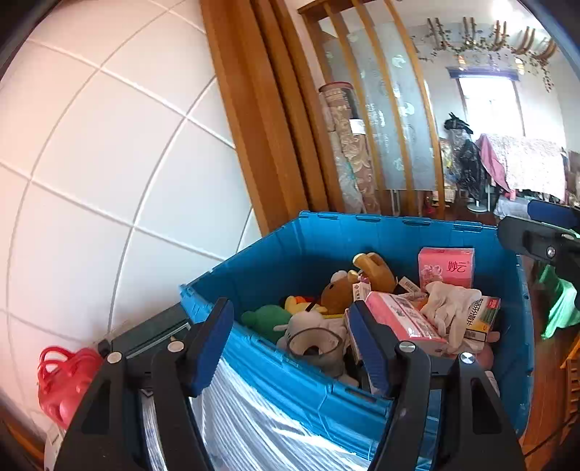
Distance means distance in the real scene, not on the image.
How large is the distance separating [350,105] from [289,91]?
1.429ft

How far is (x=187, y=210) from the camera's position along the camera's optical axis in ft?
2.282

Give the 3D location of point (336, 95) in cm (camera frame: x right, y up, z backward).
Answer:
(25.7, 79.1, -96.6)

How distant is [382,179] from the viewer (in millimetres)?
1355

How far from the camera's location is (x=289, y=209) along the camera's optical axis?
0.867m

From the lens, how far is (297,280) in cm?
63.5

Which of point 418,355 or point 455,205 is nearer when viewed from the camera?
point 418,355

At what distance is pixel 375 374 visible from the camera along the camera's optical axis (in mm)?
72

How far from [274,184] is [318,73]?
97.9 centimetres

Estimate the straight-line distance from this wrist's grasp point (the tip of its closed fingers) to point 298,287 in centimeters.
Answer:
51.8

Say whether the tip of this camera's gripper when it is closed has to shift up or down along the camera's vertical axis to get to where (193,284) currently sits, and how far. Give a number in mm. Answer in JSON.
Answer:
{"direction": "down", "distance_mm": 46}

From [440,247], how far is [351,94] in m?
1.070

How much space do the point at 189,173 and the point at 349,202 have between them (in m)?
0.776

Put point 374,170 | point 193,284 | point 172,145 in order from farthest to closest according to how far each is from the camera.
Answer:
point 374,170 > point 172,145 > point 193,284

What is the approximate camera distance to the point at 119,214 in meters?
0.528

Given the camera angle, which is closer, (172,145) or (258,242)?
(258,242)

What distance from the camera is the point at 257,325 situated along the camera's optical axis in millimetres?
448

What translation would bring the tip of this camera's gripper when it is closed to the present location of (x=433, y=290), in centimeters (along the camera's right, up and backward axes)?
(23.0, -3.7, -16.4)

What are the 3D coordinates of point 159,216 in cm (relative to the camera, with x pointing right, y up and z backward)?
(-41.1, 9.3, -62.6)

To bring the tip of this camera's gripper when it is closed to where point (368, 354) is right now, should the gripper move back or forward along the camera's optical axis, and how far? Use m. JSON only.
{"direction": "back", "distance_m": 0.048}

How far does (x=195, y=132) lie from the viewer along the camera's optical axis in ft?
2.196

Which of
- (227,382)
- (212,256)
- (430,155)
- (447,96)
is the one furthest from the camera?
(447,96)

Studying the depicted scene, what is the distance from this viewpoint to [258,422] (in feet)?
1.183

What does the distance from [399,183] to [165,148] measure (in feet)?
4.316

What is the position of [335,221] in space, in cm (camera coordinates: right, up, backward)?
(11.3, 5.8, -52.5)

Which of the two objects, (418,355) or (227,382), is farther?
(227,382)

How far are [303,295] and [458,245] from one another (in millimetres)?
445
